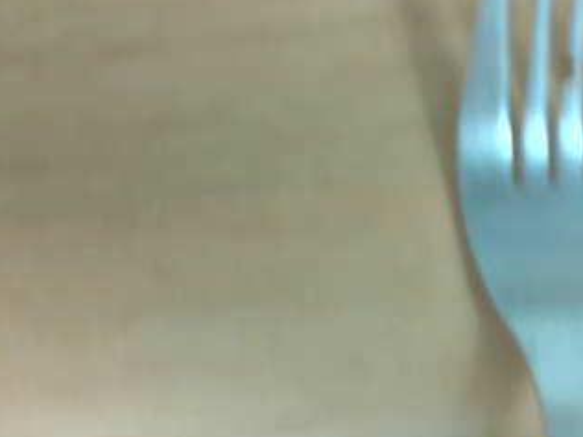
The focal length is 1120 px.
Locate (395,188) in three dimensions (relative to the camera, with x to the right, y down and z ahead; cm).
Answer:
(1.7, -0.5, 17.9)

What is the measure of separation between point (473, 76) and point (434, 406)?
0.174 ft

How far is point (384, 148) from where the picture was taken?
0.180 metres

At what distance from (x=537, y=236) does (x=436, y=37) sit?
0.036m

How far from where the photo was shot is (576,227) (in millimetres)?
176

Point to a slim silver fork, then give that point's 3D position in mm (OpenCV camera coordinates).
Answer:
[554, 214], at (42, -1, 176)

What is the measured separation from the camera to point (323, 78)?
7.14 inches

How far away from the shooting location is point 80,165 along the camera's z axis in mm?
182

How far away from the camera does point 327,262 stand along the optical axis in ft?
0.586

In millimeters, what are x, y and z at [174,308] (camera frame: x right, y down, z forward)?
(-19, 15, 179)

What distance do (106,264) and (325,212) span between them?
36 millimetres

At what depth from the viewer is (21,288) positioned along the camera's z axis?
18.1cm

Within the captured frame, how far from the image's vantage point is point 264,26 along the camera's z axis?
0.599ft

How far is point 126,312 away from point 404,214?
47mm

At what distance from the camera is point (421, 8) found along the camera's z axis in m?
0.182
